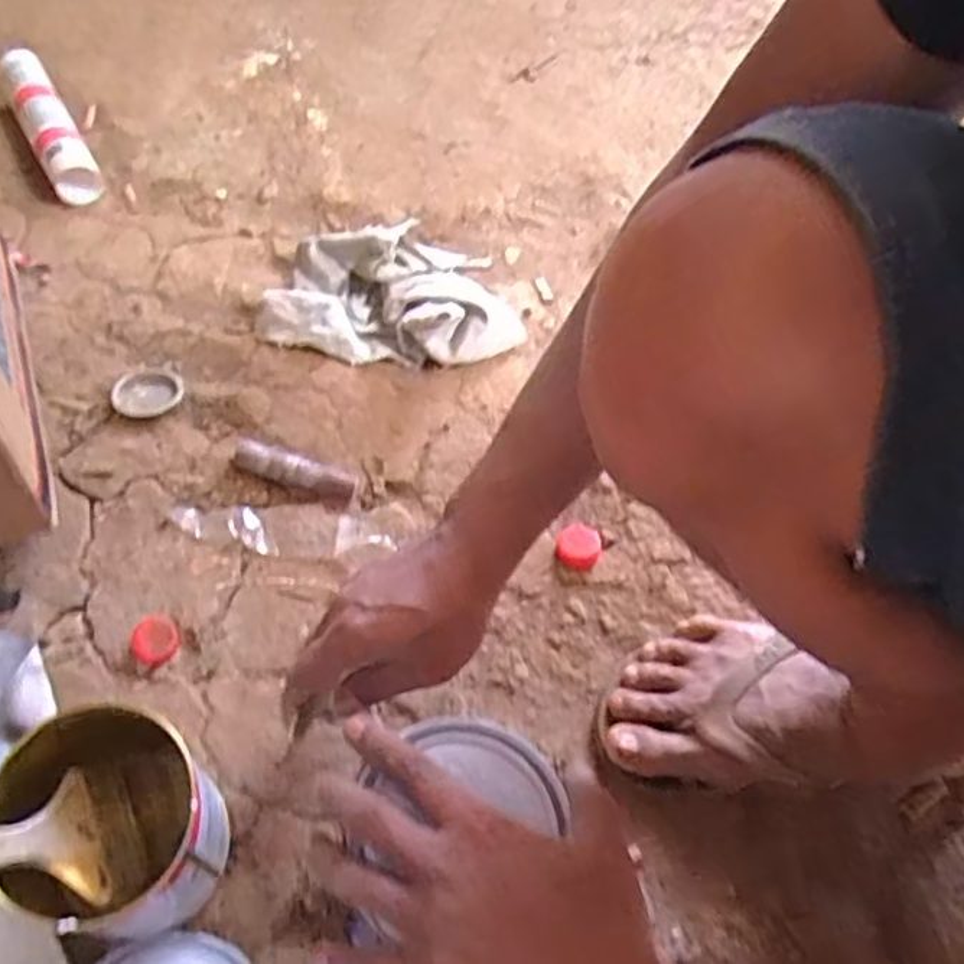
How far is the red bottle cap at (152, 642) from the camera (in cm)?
56.6
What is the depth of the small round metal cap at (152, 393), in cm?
68.6
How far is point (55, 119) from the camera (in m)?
0.859
